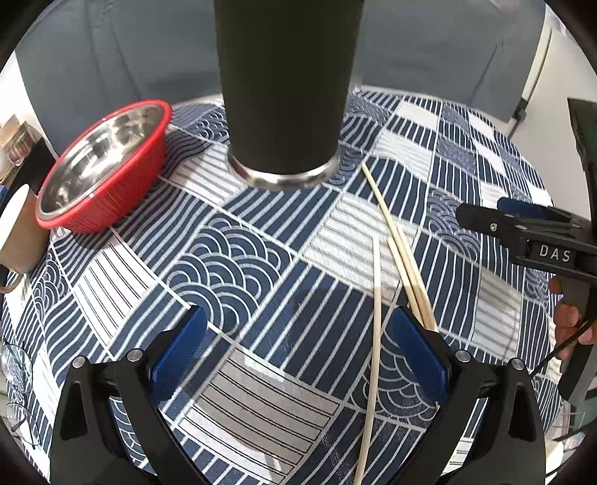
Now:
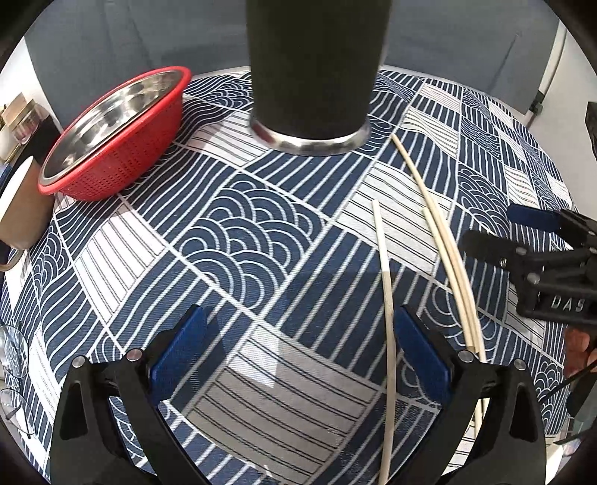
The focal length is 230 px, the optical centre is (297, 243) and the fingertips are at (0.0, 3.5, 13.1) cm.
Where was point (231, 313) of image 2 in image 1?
[212, 338]
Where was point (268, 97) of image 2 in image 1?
[242, 134]
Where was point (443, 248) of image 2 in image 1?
[405, 275]
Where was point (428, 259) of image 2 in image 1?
[390, 287]
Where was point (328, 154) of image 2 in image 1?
[298, 189]
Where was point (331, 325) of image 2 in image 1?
[297, 348]
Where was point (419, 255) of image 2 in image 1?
[381, 284]
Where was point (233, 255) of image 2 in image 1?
[212, 288]
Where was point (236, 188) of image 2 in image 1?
[214, 226]
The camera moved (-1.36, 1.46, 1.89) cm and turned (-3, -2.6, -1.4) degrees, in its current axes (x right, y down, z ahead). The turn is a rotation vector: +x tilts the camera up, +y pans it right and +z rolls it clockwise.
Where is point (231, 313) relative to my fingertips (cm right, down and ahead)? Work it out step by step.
Same point in image 1: (212, 338)
Lens distortion: too large to triangulate
Depth ≈ 11.6 cm
Right of the camera ≈ -3.5 cm
Down from the camera ≈ 3.8 cm
Offset = (right, down, depth) - fingertips = (-3.5, 3.8, 11.6) - (0.0, 3.5, 13.1) = (-3.5, 0.3, -1.5) cm
Between the fingers? maybe
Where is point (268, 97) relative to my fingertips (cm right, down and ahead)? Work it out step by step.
Same point in image 1: (242, 134)
Lens distortion: too large to triangulate
Depth ≈ 14.6 cm
Right of the camera ≈ -2.1 cm
Down from the camera ≈ -10.9 cm
Offset = (right, down, depth) - fingertips = (-2.1, -10.9, 14.6) - (0.0, 3.5, 13.1) = (-2.1, -14.4, 1.5) cm
Between the fingers? no
